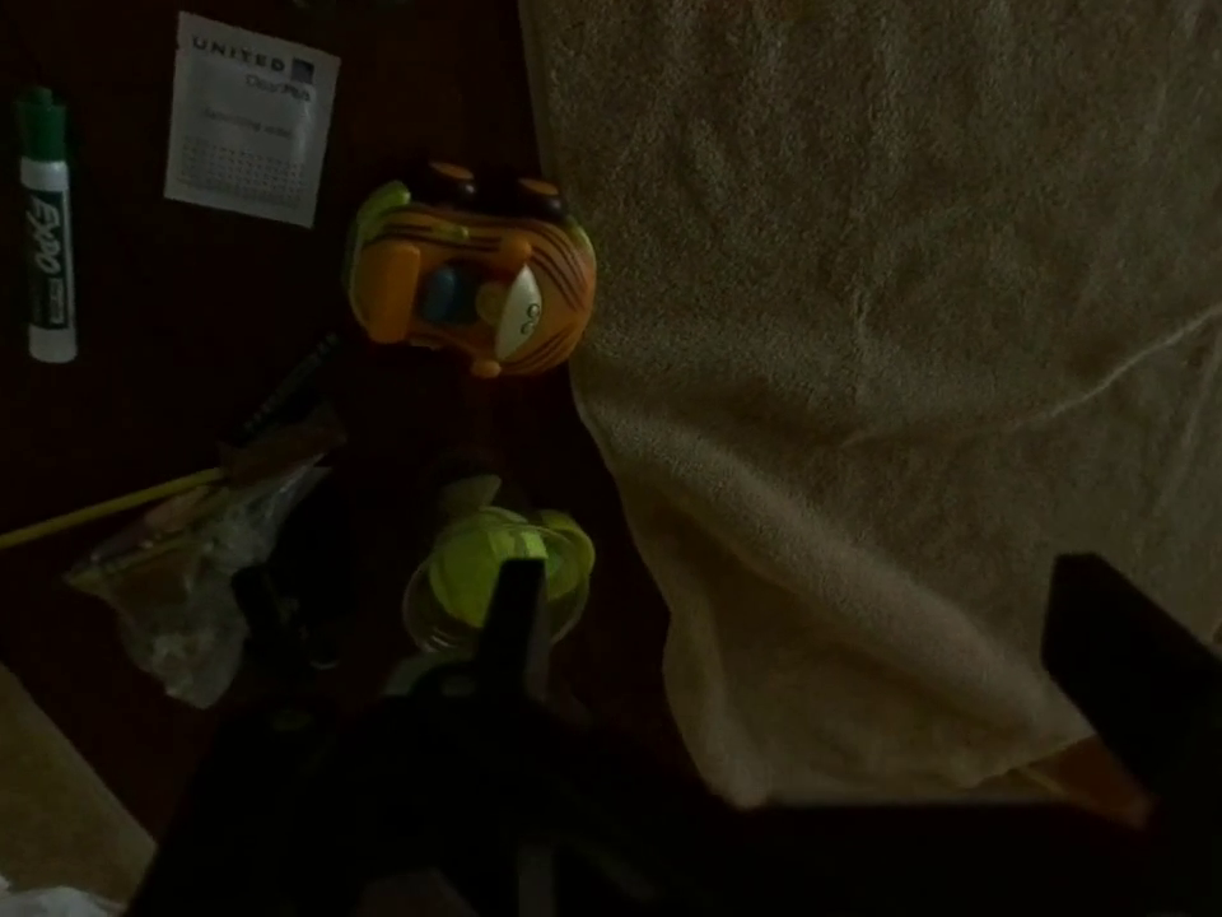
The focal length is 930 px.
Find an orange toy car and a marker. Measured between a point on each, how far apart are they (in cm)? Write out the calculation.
Orange toy car: pixel (474, 287), depth: about 43.3 cm
Marker: pixel (47, 241), depth: about 40.6 cm
Difference in the image plane: about 18.1 cm
Depth difference = 43.3 - 40.6 = 2.7 cm
Distance = sqrt(difference in the image plane^2 + depth difference^2) = sqrt(18.1^2 + 2.7^2) = 18.3 cm
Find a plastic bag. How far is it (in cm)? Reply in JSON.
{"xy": [201, 575], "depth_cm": 47.8}
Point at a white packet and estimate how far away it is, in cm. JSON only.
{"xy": [252, 122], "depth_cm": 41.4}
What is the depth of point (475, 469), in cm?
54.9
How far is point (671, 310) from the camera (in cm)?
52.6
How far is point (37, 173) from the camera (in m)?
0.39
